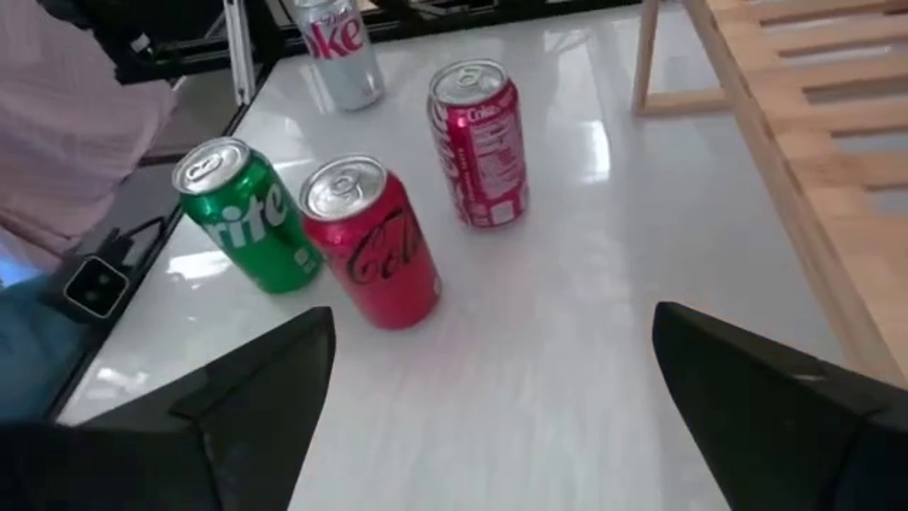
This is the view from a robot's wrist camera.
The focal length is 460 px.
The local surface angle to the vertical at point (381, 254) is 1°.
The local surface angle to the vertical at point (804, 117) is 89°.
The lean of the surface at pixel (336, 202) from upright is 86°.
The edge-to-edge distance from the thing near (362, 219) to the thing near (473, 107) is 0.057 m.
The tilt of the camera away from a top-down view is 40°.
